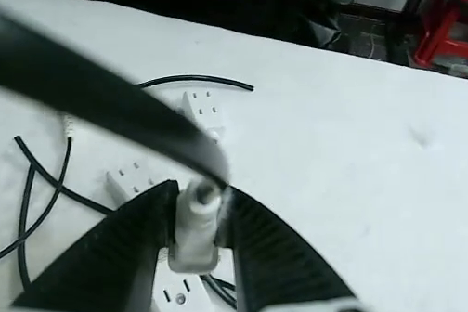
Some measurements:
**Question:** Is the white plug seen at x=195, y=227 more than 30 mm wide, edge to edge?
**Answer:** No.

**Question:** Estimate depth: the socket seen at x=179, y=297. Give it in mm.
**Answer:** 234 mm.

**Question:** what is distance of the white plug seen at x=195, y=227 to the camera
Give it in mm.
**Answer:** 122 mm.

